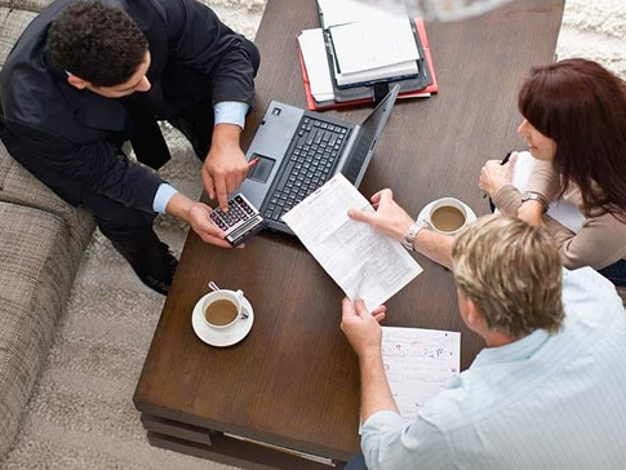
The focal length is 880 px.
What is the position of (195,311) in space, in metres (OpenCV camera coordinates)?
(-0.25, 0.16, 1.84)

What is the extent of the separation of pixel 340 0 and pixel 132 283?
1019 mm

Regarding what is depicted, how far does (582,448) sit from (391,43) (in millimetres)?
1068

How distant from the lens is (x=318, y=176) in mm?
1973

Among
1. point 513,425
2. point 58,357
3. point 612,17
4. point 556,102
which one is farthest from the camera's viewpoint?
point 612,17

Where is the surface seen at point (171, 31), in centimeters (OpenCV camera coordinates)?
(-33, -48, 205)

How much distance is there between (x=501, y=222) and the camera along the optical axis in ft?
4.91

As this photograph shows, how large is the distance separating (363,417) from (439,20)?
3.43 ft

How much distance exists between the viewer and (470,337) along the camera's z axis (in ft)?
6.06

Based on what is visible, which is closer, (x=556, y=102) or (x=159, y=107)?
(x=556, y=102)

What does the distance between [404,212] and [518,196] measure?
24 cm

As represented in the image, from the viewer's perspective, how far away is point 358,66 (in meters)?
2.07

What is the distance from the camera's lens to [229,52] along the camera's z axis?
2.10m

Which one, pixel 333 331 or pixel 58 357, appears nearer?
pixel 333 331

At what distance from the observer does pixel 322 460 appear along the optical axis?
2.01 m

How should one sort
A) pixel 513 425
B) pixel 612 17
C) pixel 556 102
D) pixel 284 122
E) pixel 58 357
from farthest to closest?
pixel 612 17, pixel 58 357, pixel 284 122, pixel 556 102, pixel 513 425

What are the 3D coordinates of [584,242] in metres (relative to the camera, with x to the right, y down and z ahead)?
(0.56, 0.01, 1.85)

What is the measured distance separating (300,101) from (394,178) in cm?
30

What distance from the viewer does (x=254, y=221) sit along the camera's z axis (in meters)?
1.91

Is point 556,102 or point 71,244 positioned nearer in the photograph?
point 556,102

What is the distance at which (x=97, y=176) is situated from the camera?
2050 mm

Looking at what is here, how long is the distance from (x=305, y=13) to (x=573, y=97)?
0.79 meters

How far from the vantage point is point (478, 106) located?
2.09 metres
